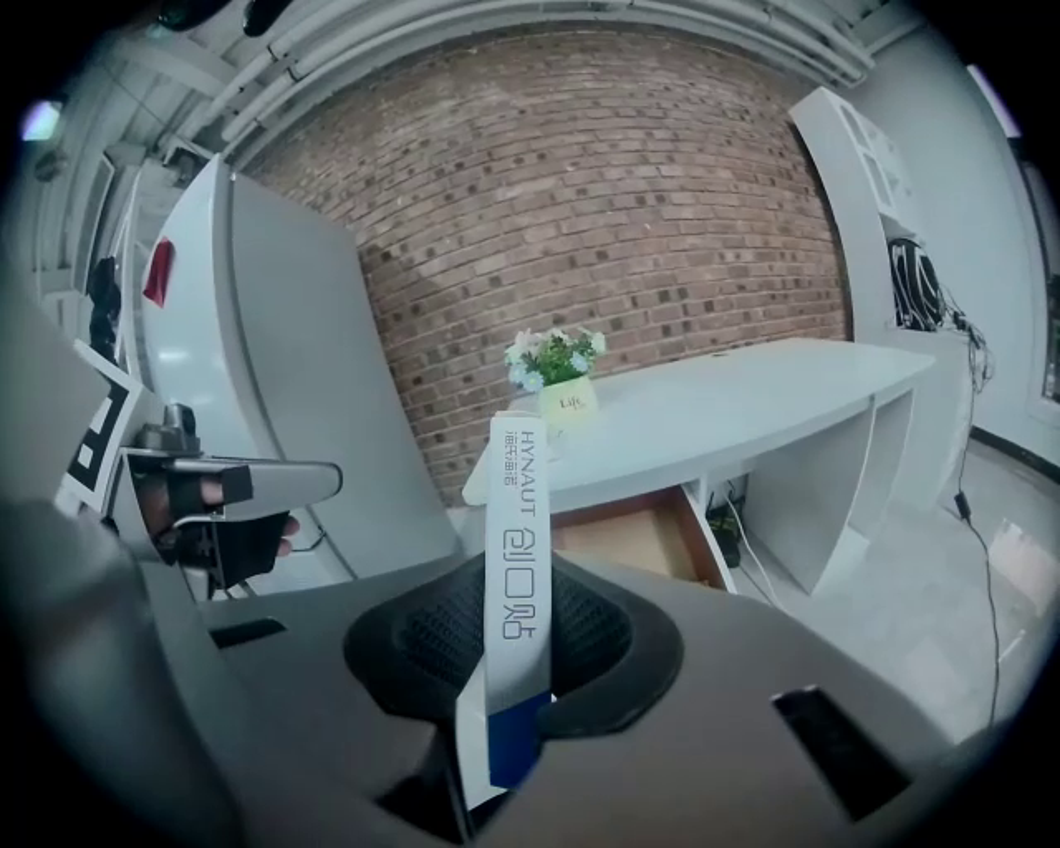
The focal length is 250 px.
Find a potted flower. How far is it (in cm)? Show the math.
Location: (550, 363)
Endpoints: (511, 378), (590, 382)
Size in pixels = sqrt((590 - 511)**2 + (382 - 378)**2) = 79 px
Real size ~ 14.8 cm
Distance from the camera = focal length * real size / size in pixels = 250 * 14.8 / 79 = 46.8 cm
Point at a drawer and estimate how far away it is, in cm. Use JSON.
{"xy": [656, 530], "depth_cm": 42.9}
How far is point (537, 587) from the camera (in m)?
0.090
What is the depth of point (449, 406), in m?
0.864
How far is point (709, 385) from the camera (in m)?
0.450
